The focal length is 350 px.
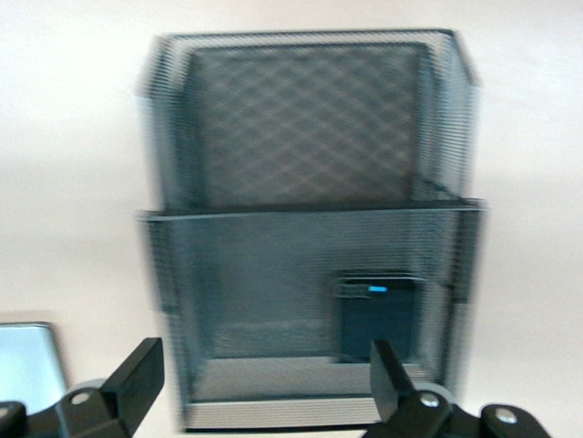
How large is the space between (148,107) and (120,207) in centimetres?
18.8

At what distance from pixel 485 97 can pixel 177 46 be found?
1.037 ft

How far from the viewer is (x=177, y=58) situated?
0.315 meters

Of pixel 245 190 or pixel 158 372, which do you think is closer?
pixel 158 372

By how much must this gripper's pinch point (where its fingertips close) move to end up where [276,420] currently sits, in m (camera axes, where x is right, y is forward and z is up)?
(-0.005, 0.148, -0.118)

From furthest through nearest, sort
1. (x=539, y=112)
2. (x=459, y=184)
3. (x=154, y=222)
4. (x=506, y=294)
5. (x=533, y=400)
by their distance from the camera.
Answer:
(x=533, y=400) > (x=506, y=294) > (x=539, y=112) > (x=459, y=184) > (x=154, y=222)

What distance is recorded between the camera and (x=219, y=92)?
369mm

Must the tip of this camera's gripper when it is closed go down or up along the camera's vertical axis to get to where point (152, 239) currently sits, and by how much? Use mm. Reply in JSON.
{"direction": "up", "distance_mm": 45}

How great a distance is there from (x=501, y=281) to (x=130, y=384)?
1.470 feet

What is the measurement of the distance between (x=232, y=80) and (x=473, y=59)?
0.251 metres

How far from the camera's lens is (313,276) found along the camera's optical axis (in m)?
0.424

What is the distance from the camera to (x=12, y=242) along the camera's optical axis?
0.418m

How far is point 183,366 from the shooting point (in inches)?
12.53

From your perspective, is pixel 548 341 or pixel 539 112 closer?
pixel 539 112

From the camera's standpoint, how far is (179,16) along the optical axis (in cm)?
35.0

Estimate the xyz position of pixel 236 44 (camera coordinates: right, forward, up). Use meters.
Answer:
(-0.057, 0.349, 0.175)

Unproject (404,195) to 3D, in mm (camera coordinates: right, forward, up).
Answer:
(126, 403, 28)

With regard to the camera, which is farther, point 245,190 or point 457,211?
point 245,190

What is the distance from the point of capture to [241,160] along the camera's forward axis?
15.43 inches

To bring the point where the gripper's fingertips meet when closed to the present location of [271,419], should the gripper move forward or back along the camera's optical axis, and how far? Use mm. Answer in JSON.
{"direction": "forward", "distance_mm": 148}

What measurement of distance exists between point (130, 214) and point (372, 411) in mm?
330

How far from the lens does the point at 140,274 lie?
431 mm

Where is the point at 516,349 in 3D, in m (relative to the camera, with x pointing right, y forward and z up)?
(0.297, 0.466, -0.171)

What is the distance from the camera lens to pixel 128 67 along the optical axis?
363 mm

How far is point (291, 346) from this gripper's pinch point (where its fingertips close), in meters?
0.308

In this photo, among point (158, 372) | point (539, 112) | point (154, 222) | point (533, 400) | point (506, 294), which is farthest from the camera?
point (533, 400)

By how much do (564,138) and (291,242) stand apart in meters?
0.324
